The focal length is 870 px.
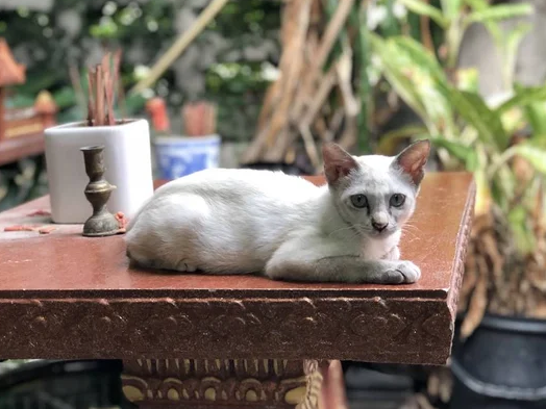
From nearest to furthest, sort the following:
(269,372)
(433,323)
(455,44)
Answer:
(433,323) < (269,372) < (455,44)

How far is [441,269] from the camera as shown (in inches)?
43.8

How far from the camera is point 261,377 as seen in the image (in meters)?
1.30

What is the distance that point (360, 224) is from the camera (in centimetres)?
111

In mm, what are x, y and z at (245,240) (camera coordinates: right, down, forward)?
(-37, 49, 1159)

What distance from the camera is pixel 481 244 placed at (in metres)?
2.46

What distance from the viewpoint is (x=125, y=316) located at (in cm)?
108

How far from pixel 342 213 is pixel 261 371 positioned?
312mm

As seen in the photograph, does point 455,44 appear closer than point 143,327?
No

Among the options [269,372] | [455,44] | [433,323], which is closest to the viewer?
[433,323]

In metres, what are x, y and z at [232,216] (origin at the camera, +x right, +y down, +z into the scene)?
(-0.05, 0.02, 1.17)

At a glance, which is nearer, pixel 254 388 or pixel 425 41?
pixel 254 388

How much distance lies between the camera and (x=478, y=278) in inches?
97.2

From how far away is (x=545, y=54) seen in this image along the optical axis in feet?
9.83

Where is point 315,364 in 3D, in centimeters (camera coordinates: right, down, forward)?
(7, 26, 140)

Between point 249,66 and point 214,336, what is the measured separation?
7.62 feet

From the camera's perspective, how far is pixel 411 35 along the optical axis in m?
2.99

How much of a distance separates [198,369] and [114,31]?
231cm

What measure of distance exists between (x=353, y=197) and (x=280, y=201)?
0.40 feet

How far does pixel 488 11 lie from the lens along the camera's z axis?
8.83 ft

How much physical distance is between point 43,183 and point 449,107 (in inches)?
61.0

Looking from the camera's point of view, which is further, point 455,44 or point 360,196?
point 455,44

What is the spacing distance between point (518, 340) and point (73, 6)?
2087 mm
